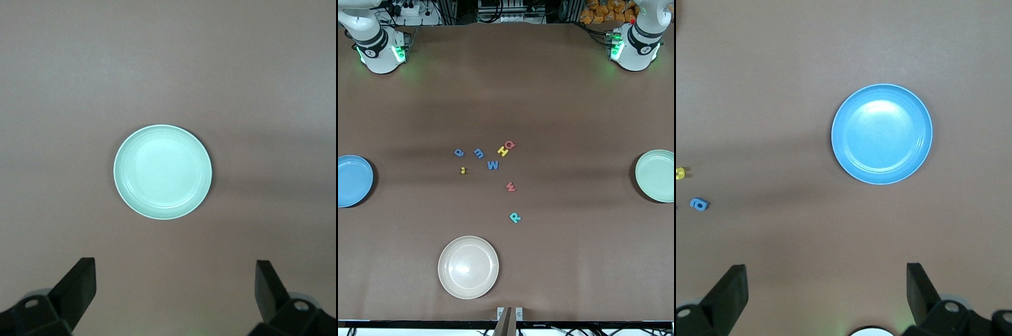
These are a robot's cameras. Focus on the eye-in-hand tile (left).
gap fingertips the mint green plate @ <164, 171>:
41 centimetres
